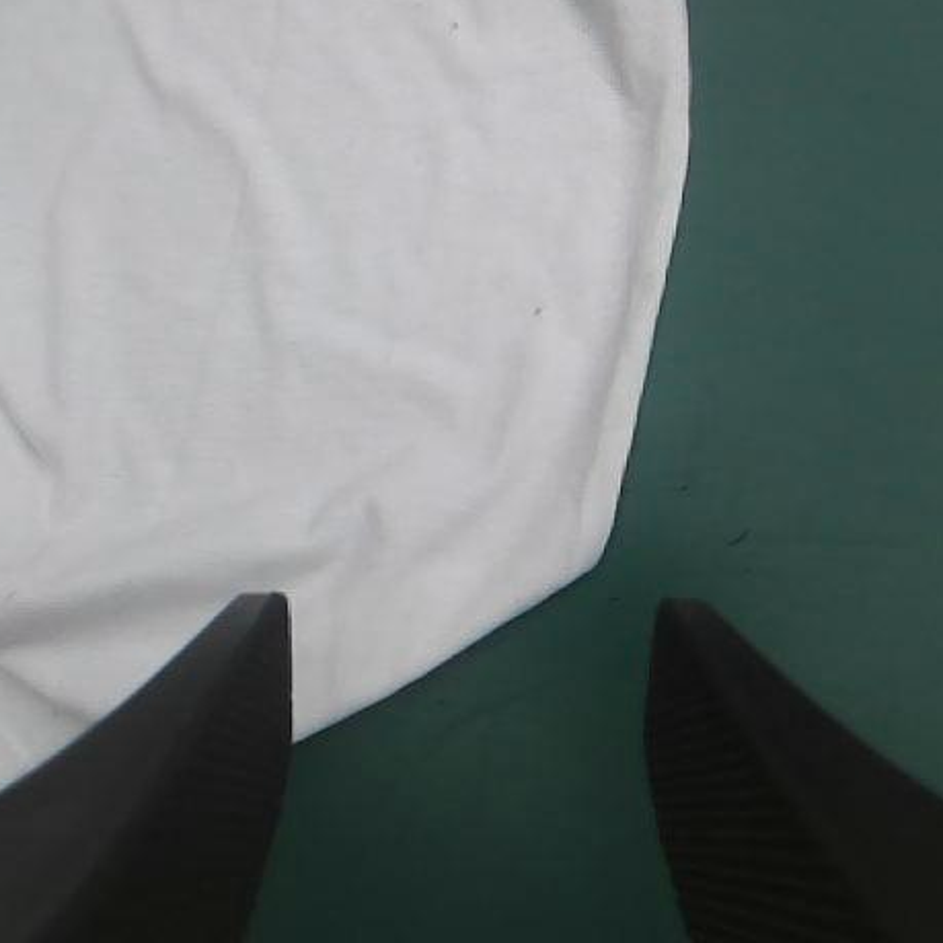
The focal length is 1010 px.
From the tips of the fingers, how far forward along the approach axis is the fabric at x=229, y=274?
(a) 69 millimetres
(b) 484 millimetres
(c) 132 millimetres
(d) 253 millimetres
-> (d)
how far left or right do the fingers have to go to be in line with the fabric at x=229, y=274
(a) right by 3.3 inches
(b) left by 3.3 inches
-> (b)
